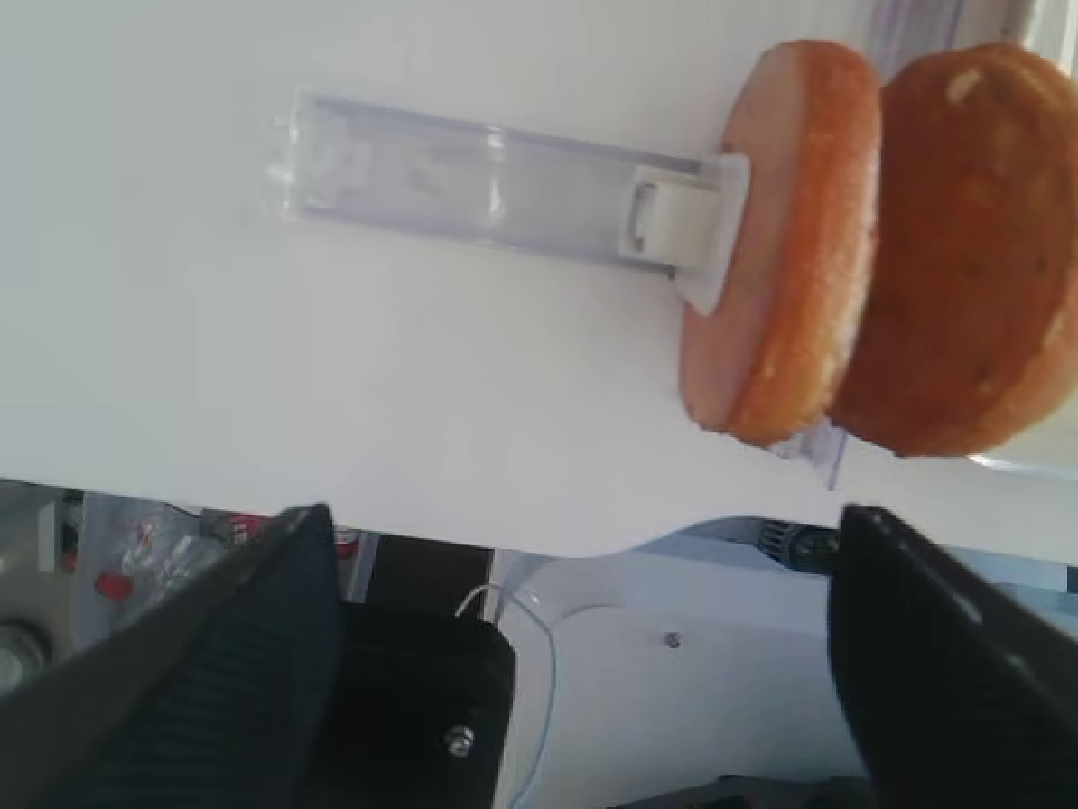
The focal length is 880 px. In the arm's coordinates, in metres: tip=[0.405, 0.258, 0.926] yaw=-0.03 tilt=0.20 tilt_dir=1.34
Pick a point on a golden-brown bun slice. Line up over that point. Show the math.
Golden-brown bun slice: at (1008, 195)
Where the gripper would land: (558, 343)
Offset right in the picture ≈ 0.089 m
Offset up in the picture ≈ 0.046 m
Picture right, in the arm's axes = (cos(yaw), sin(yaw)) = (cos(-0.03), sin(-0.03)) = (1.000, -0.030)
Picture up, in the arm's axes = (-sin(yaw), cos(yaw)) = (0.030, 1.000)
Move = offset right × picture right + offset up × picture up = 0.089 × (1.000, -0.030) + 0.046 × (0.030, 1.000) = (0.090, 0.043) m
Target = tip + move = (0.405, 0.258) + (0.090, 0.043) = (0.495, 0.301) m
Distance to move = √(0.090² + 0.043²) = 0.100 m
Lined up already (within 0.02 m)? 0.100 ≥ 0.02, so no
